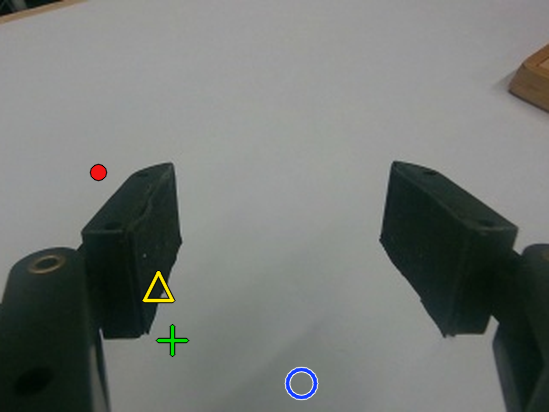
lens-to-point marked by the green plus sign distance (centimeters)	15.2
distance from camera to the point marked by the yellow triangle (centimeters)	8.8
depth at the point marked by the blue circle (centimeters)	14.5
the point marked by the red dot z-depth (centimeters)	21.0
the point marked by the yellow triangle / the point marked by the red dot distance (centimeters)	14.7
